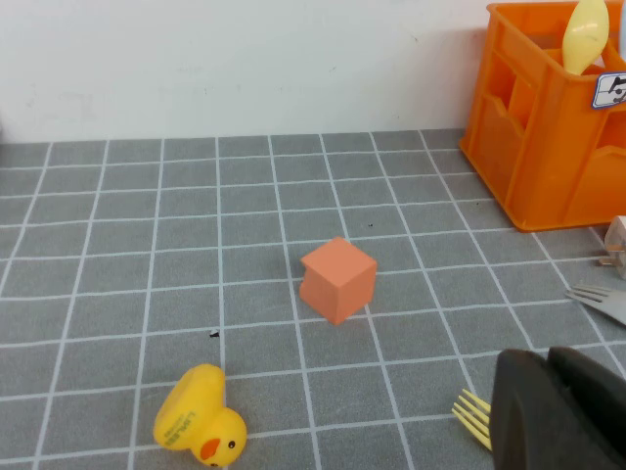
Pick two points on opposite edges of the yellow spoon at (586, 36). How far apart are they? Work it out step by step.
True span ≈ 3.1 cm
Endpoints: (565, 30), (606, 42)
Span in pixels = √((606 − 565)² + (42 − 30)²) = 43 px
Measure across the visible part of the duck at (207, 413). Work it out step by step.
True span ≈ 4.6 cm
Endpoints: (167, 398), (246, 429)
Span in pixels = √((246 − 167)² + (429 − 398)²) = 85 px
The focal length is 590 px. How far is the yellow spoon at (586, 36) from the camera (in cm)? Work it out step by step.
Depth = focal length × true span / span in pixels = 590 × 3.1 / 43 = 42.5 cm
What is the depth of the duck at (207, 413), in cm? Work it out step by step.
Depth = focal length × true span / span in pixels = 590 × 4.6 / 85 = 31.9 cm
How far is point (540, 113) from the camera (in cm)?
42.9
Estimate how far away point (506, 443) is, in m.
0.103
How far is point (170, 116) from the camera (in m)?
0.569
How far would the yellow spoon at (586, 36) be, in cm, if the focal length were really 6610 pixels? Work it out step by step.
Depth = focal length × true span / span in pixels = 6610 × 3.1 / 43 = 476.5 cm
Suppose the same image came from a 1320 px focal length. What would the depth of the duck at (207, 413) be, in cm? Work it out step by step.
Depth = focal length × true span / span in pixels = 1320 × 4.6 / 85 = 71.4 cm
